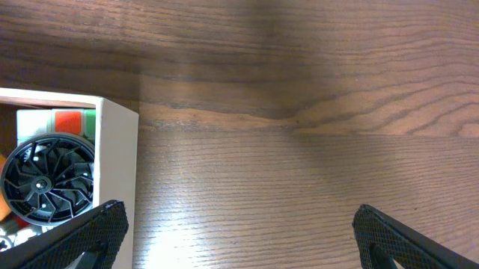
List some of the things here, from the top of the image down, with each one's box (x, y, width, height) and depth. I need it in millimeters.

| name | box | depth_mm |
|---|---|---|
| white box | [0, 87, 138, 182] | 147 |
| green block | [84, 109, 12, 31] | 157 |
| white block | [16, 110, 35, 30] | 151 |
| orange object | [54, 111, 28, 24] | 155 |
| black spoked wheel | [0, 133, 94, 93] | 129 |

